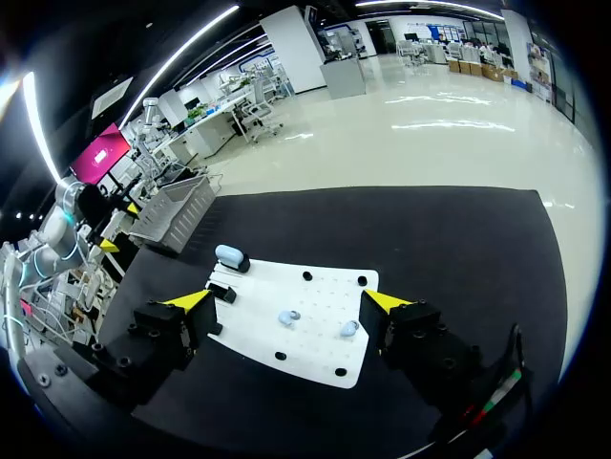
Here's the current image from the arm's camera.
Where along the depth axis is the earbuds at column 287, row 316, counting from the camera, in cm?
25.8 centimetres

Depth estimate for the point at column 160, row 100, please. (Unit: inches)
162.9 inches

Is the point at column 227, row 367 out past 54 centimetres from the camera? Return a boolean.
false

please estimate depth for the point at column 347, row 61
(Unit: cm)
280.0 centimetres

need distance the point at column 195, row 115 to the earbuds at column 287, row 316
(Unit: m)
4.649 metres

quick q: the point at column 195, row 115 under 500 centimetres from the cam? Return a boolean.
true

